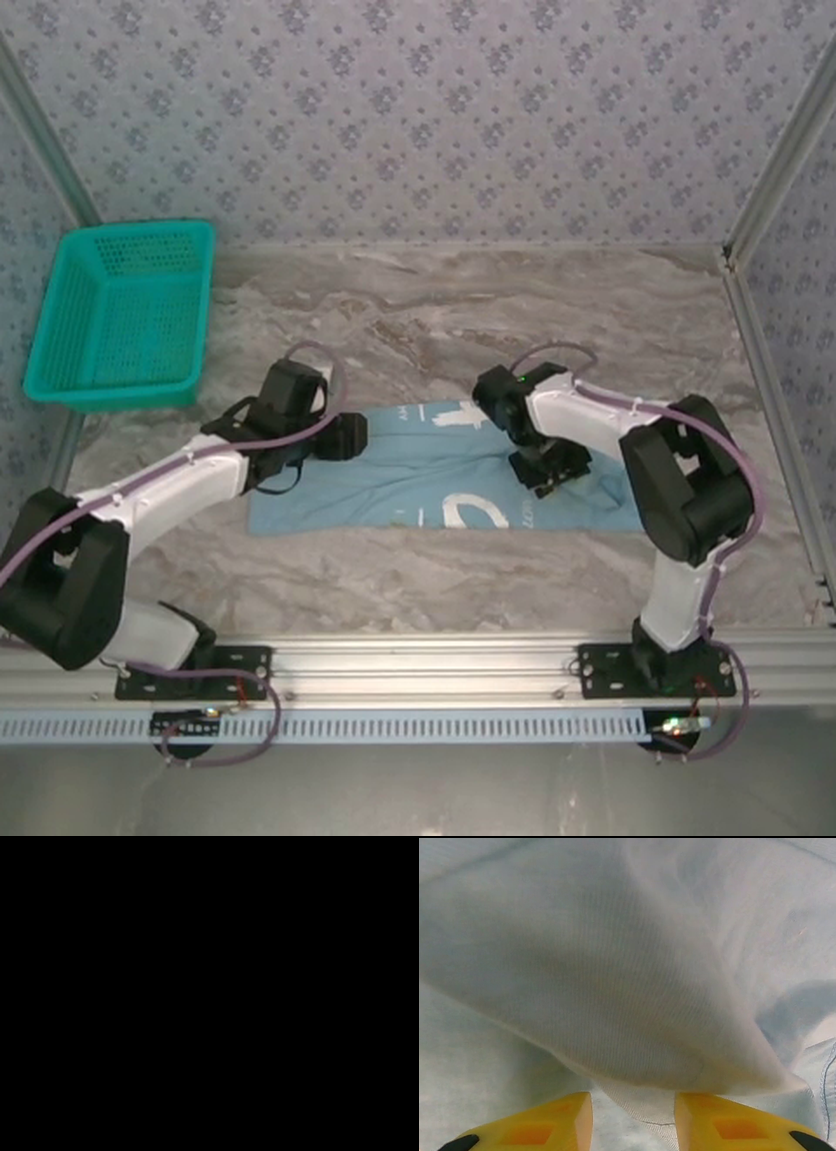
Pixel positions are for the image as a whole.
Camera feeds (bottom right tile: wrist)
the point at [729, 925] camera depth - 93 millimeters
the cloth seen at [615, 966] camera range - 79 millimeters
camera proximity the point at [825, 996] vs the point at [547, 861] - the point at [547, 861]
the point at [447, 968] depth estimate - 67 millimeters
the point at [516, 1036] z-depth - 82 millimeters
